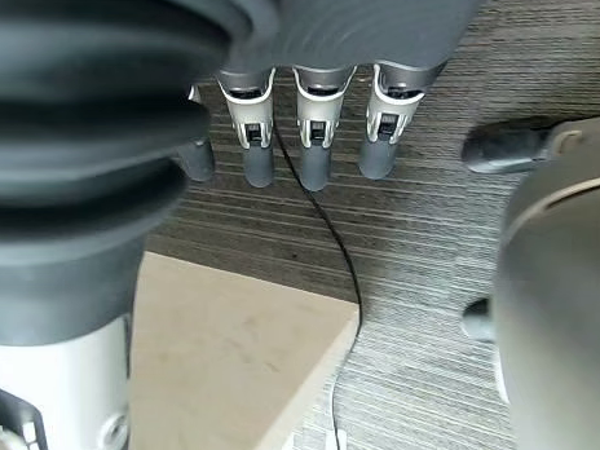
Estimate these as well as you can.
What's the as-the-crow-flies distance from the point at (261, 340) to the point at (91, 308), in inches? ~20.4 in.
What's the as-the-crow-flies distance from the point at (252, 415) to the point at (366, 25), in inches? ~16.7 in.
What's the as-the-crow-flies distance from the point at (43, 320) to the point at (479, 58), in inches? ~24.3 in.
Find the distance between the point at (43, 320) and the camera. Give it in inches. ~2.4 in.
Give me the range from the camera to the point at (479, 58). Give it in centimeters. ~56.0 cm.
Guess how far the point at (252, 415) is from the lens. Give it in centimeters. ~42.6 cm.
